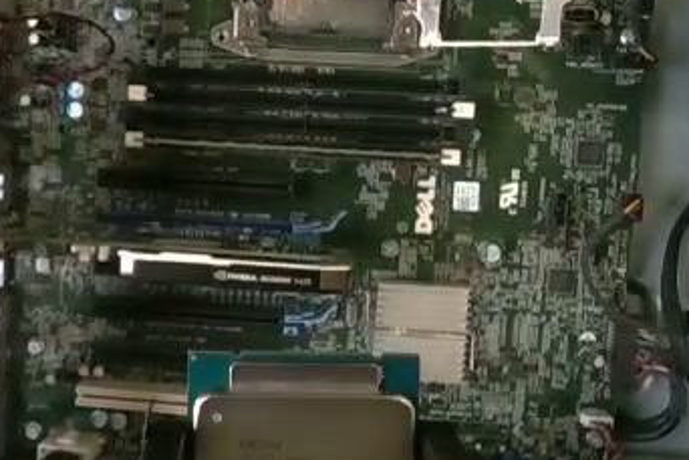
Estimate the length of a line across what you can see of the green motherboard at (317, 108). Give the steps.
Real size: about 28.0 cm
Opposite edges: (19, 97), (639, 121)
Size in the image = sqrt((639 - 19)^2 + (121 - 97)^2) = 620 px
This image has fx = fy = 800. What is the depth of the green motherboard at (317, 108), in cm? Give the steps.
Distance = focal length * real size / size in the image = 800 * 28.0 / 620 = 36.1 cm
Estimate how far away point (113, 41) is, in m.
0.369
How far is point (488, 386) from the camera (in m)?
0.367
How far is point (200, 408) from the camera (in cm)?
15.5
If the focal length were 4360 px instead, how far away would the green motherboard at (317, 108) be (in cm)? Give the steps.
Distance = focal length * real size / size in the image = 4360 * 28.0 / 620 = 196.9 cm
